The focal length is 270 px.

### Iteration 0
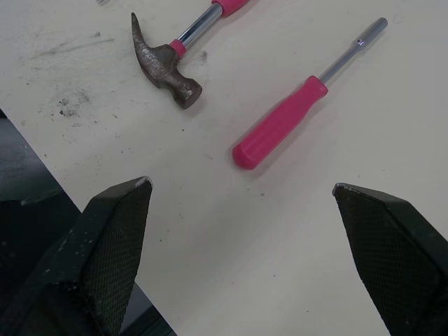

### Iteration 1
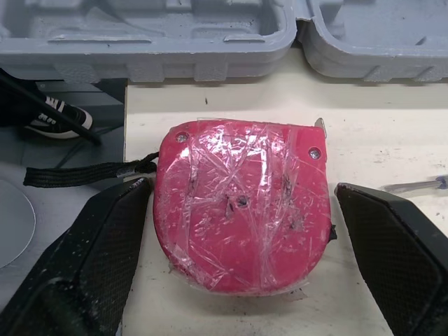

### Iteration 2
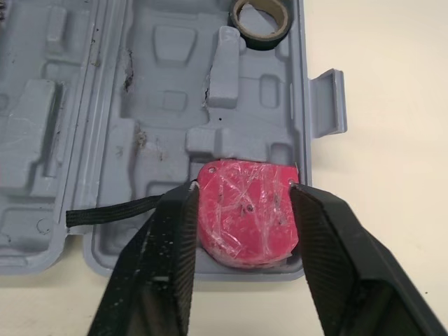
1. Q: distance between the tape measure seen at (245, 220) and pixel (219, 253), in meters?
0.021 meters.
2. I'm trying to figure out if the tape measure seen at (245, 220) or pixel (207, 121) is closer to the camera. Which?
The tape measure seen at (245, 220).
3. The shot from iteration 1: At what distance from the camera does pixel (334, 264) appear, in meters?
0.093 meters.
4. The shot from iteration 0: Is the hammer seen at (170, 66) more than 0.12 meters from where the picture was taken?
Yes.
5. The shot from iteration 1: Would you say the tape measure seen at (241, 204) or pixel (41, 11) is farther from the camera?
Pixel (41, 11).
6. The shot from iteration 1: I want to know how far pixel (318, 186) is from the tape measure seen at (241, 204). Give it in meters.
0.026 meters.
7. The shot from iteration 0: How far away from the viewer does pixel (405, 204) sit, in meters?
0.074 meters.
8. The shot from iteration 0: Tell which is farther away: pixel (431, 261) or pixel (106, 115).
Pixel (106, 115).
